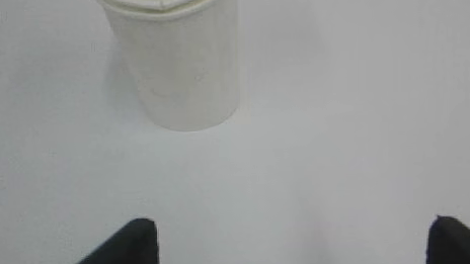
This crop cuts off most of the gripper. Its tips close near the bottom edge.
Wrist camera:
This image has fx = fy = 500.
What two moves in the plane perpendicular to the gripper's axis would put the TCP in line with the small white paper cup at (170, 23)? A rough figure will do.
Aligning the claw with the small white paper cup at (170, 23) in the gripper frame takes 48 millimeters left and 38 millimeters up.
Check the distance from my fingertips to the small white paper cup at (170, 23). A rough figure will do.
The distance from the fingertips to the small white paper cup at (170, 23) is 118 millimeters.
